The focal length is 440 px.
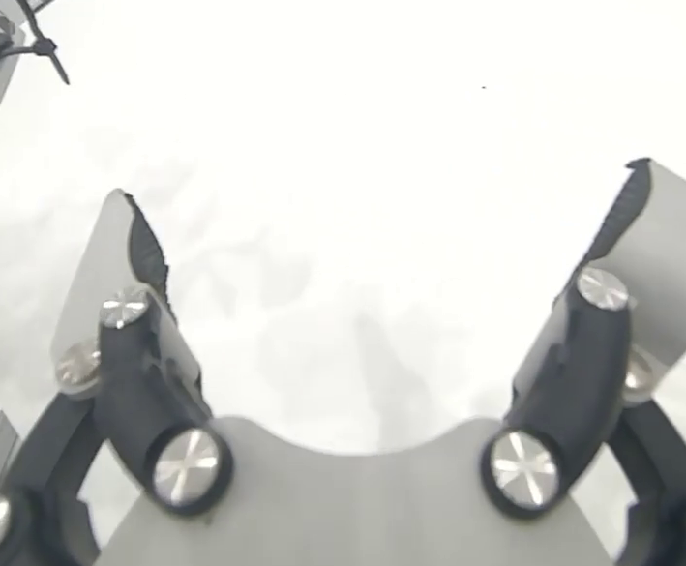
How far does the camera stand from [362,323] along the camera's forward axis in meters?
0.276

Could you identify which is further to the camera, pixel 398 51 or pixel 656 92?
pixel 398 51

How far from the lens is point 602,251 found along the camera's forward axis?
80 millimetres

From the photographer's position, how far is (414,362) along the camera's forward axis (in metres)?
0.259

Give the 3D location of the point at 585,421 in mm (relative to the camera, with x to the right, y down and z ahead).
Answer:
(37, 20, 69)

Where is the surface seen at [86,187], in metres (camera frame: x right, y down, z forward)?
(-0.210, -0.084, 0.377)

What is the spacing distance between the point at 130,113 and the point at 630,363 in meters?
0.431

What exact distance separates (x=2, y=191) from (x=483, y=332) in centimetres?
41.4

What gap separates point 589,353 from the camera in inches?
2.81

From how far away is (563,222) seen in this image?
0.250 meters

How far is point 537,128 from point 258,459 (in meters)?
0.277

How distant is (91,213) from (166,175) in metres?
0.065

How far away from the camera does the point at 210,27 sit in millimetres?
396

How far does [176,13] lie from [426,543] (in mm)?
509

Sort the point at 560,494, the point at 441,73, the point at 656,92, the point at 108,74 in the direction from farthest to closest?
1. the point at 108,74
2. the point at 441,73
3. the point at 656,92
4. the point at 560,494

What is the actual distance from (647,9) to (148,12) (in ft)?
1.590

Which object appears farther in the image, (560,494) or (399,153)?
(399,153)

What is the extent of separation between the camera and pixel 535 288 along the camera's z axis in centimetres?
24.7

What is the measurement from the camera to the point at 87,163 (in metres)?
0.386

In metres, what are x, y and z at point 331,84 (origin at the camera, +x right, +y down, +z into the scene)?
(-0.011, -0.164, 0.333)

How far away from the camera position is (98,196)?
370mm

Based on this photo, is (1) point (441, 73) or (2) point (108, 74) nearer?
(1) point (441, 73)

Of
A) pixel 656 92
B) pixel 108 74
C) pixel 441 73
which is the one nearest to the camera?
pixel 656 92
